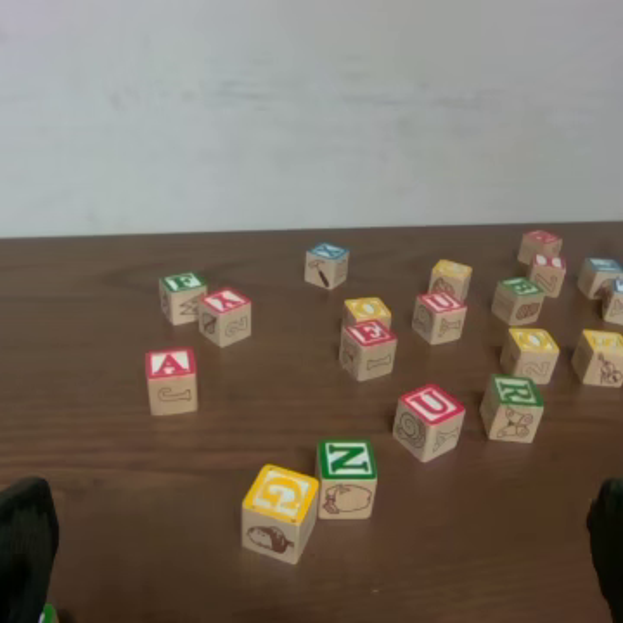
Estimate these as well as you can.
Tell me how much farther the gripper must advance to line up with the cube at (172, 366). No need to be exact. Tell me briefly. Answer: The approach-axis offset between the TCP and the cube at (172, 366) is 23 cm.
So is the cube at (172, 366) left of the fingers, or right of them? Tell me briefly. Answer: Horizontally, the cube at (172, 366) is offset from the gripper to the left.
